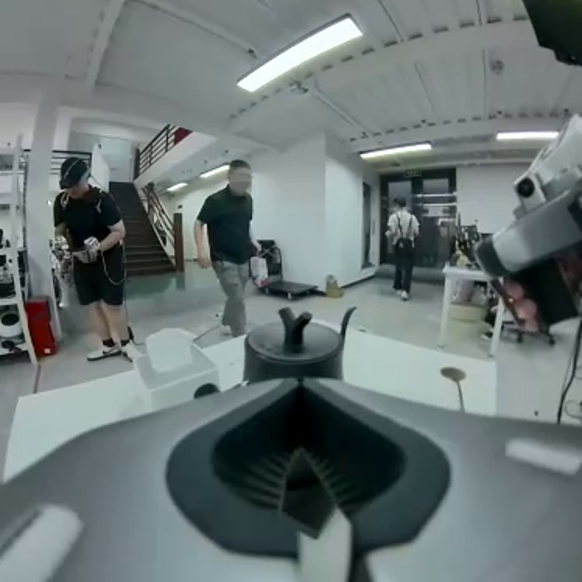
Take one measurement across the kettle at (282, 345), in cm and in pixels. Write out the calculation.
Real size ≈ 9.5 cm
Edges: (245, 345), (343, 345)
Apparent size = 343 − 245 = 98 px
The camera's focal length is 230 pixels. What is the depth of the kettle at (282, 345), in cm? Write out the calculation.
Depth = focal length × real size ÷ apparent size = 230 × 9.5 ÷ 98 = 22.3 cm
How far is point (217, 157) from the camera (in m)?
4.848
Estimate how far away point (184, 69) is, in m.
1.950
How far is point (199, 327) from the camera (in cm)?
253.3
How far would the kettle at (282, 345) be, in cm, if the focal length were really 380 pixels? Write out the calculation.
Depth = focal length × real size ÷ apparent size = 380 × 9.5 ÷ 98 = 36.8 cm
